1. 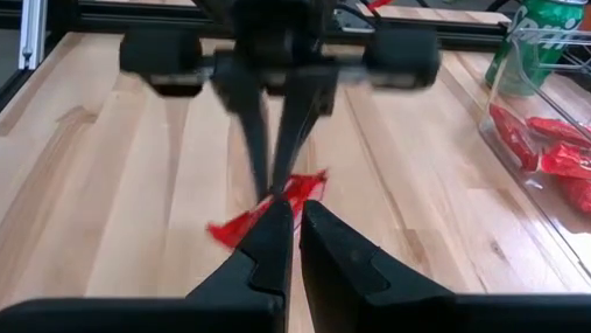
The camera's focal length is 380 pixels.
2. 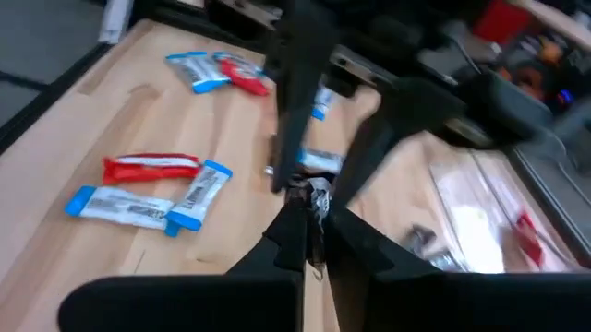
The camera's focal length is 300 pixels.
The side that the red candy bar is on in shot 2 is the left.
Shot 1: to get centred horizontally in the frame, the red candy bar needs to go left.
